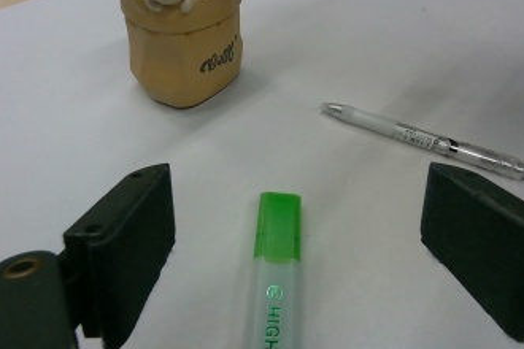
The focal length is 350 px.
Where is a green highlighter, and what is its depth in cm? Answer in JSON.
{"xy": [277, 270], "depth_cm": 16.9}
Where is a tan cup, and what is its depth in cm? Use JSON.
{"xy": [183, 40], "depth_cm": 21.2}
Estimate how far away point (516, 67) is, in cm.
31.0
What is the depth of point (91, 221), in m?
0.07
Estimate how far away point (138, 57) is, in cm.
23.2
